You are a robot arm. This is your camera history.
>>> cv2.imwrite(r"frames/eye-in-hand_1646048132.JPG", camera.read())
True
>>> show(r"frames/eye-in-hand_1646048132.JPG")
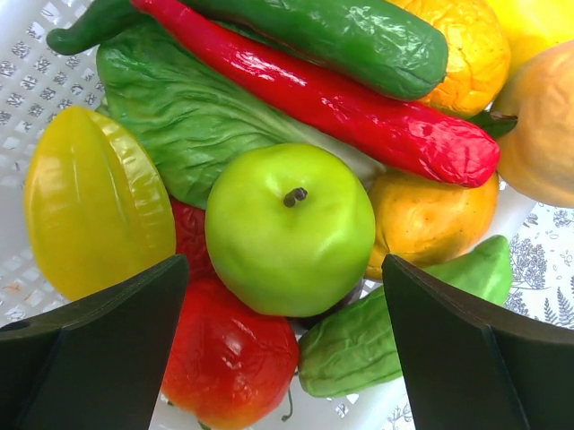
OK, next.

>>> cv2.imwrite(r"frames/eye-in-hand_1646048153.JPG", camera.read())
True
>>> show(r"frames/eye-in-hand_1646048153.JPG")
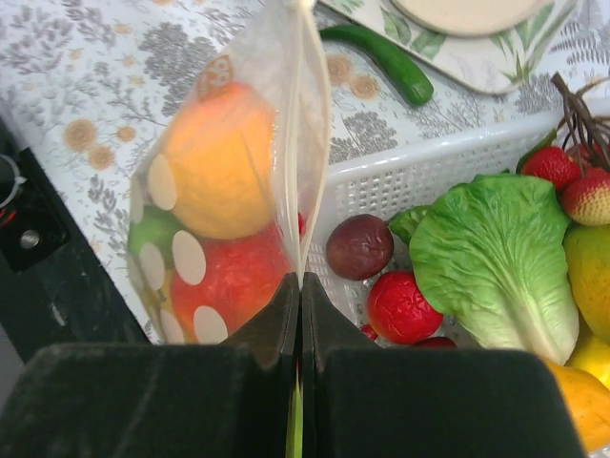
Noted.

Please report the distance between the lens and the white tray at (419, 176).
~32.1 centimeters
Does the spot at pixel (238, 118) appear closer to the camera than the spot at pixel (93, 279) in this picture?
yes
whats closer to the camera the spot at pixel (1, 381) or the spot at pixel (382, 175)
the spot at pixel (382, 175)
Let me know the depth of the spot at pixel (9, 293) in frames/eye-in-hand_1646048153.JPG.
~40.0 centimeters
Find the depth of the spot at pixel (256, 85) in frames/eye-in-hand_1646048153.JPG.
~16.0 centimeters
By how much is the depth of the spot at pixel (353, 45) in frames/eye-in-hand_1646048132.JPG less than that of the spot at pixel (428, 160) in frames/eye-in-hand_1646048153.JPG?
17.2 centimeters
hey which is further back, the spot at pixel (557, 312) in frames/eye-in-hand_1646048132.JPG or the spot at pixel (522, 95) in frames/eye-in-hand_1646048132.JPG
the spot at pixel (557, 312) in frames/eye-in-hand_1646048132.JPG
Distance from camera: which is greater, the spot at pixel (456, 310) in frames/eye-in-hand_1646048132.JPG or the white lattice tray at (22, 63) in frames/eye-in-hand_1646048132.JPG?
the white lattice tray at (22, 63) in frames/eye-in-hand_1646048132.JPG
